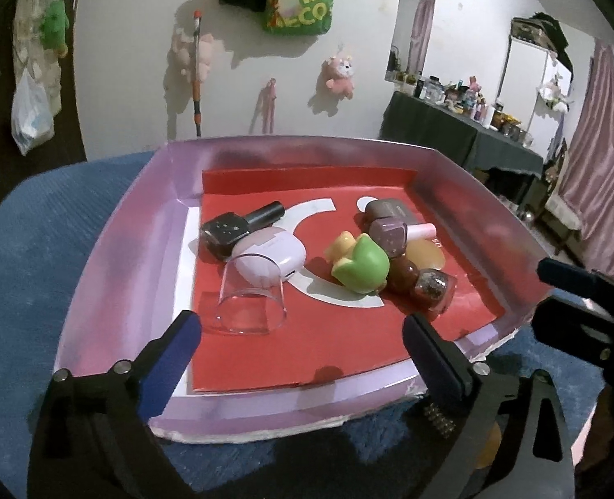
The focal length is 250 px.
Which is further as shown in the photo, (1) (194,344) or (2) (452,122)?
(2) (452,122)

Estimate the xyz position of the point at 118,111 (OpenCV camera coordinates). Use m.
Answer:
(-0.952, -0.693, 0.871)

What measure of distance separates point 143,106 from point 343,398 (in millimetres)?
1399

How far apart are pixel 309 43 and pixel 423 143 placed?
0.811m

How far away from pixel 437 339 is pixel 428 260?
12.2 centimetres

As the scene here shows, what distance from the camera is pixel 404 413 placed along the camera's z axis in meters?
0.121

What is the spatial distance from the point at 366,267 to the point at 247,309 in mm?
85

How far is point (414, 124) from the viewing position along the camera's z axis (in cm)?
122.4

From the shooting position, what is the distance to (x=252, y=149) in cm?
23.1

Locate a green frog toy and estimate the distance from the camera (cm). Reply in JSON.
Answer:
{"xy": [363, 266], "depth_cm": 16.8}

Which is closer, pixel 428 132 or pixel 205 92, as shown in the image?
pixel 205 92

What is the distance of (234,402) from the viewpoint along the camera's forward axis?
0.116 m

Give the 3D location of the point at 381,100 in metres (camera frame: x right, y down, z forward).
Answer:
(0.469, -0.920, 1.326)

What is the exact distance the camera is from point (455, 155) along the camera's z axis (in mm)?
1015

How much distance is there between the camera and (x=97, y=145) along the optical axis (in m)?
0.929

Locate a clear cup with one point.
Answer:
(251, 305)

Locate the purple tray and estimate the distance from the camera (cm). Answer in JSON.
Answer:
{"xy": [109, 276], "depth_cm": 10.4}

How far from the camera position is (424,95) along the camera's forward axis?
119.9 centimetres

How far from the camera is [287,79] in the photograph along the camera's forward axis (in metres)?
1.095

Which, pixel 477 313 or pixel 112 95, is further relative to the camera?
pixel 112 95
